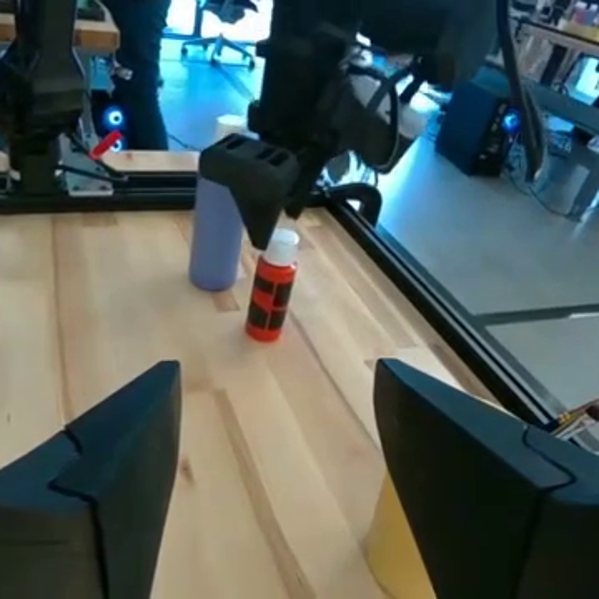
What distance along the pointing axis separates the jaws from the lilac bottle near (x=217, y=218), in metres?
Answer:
Something like 0.391 metres.
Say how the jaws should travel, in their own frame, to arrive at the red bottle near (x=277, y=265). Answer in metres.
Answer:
You'd move 0.020 metres to the right, 0.079 metres down and 0.331 metres forward.
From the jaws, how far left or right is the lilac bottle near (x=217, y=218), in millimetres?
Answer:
Looks like 31 millimetres to the left.
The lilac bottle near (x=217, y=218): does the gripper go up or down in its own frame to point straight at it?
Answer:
It's down.
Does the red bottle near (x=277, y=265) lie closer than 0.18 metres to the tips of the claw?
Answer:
no
